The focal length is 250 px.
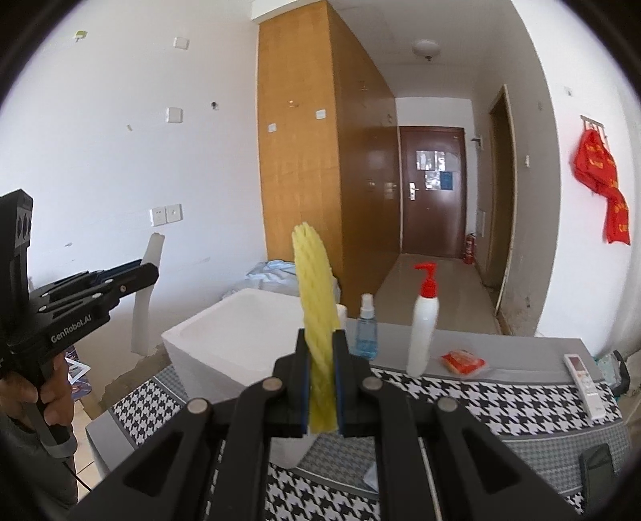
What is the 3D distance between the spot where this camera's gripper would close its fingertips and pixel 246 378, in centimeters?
10.9

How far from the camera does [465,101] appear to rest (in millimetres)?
2553

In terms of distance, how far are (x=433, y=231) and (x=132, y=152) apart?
12.358 feet

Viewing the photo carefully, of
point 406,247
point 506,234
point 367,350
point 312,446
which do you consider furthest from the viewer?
point 406,247

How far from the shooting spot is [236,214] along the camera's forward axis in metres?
1.457

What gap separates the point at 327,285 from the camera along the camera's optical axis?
11.1 cm

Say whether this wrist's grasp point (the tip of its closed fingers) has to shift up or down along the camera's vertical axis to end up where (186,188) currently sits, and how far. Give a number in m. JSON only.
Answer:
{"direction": "up", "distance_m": 0.476}

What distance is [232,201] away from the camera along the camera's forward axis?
140.5 centimetres

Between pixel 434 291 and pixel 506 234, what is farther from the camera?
pixel 506 234

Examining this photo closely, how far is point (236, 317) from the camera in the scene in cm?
35.2

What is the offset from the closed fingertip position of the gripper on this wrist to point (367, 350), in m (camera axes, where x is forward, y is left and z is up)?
(0.320, -0.089, -0.113)

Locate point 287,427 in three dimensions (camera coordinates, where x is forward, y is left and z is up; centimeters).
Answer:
(6.1, 1.0, -4.5)

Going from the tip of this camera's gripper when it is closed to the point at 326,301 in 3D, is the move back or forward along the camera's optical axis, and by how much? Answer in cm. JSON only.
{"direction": "back", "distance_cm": 2.4}

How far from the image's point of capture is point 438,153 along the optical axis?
306.2 centimetres

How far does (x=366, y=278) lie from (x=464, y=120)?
2985 mm

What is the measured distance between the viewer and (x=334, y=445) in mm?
274

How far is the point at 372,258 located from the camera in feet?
7.300

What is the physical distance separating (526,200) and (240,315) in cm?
188.9

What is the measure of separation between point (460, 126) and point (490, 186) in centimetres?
133.5

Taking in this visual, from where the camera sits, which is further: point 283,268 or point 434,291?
point 283,268

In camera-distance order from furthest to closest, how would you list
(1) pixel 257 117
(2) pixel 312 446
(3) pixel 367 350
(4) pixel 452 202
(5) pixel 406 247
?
(5) pixel 406 247 → (4) pixel 452 202 → (1) pixel 257 117 → (3) pixel 367 350 → (2) pixel 312 446

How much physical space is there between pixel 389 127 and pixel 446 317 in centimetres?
233.4

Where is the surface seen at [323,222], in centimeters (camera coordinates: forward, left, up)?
(150.8, -1.4, 31.4)

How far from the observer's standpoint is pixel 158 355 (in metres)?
1.016

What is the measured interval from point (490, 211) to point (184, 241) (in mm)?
2924

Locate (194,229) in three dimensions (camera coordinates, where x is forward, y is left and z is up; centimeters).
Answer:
(118.7, 68.1, 23.3)

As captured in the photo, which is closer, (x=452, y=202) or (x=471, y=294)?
(x=471, y=294)
